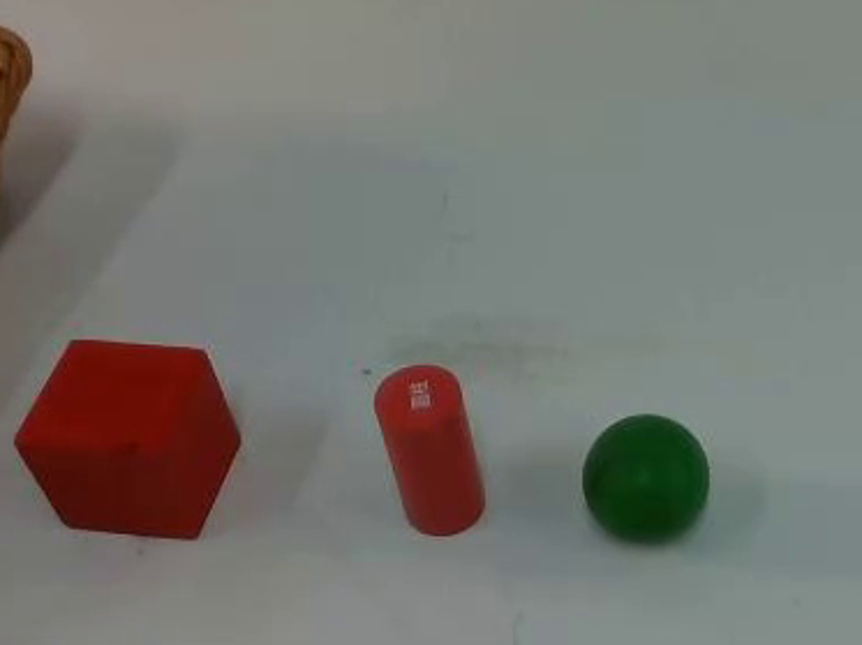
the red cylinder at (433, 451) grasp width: 2.8 centimetres
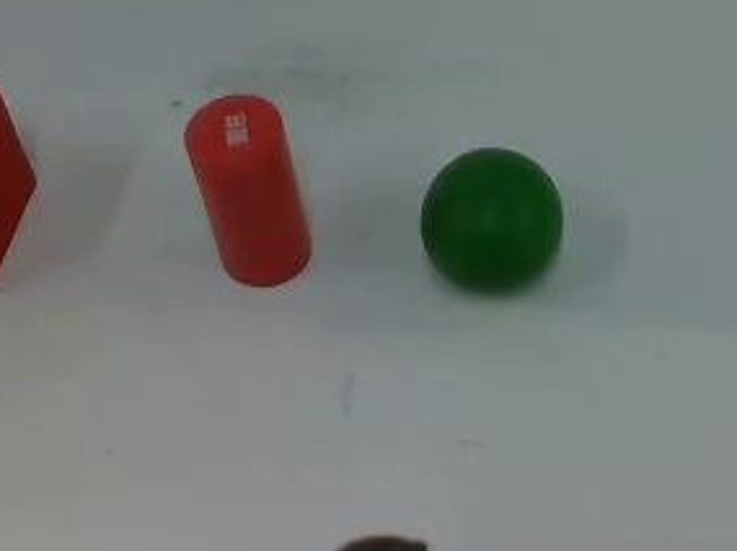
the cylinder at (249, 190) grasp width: 2.9 centimetres
